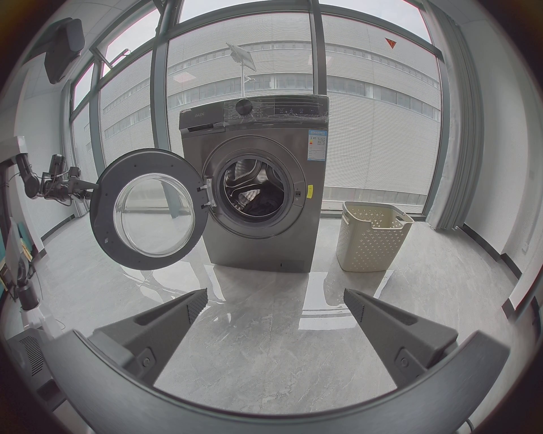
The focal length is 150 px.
Prompt: Out of the spot at pixel (186,159) and the spot at pixel (142,256), which is closer in?
Response: the spot at pixel (142,256)

Prompt: Out of the spot at pixel (389,198) and the spot at pixel (290,202), which is closer in?
Response: the spot at pixel (290,202)

Prompt: Out of the spot at pixel (233,128) and the spot at pixel (254,230), which is closer in?
Response: the spot at pixel (233,128)

Prompt: For this image, determine the depth of the spot at pixel (153,172). No need to be exact.
Response: approximately 16 in

Prompt: Could you tell me how far apart the spot at pixel (153,172) and the spot at pixel (233,128) really are? No need to be exact.
Response: approximately 13 in

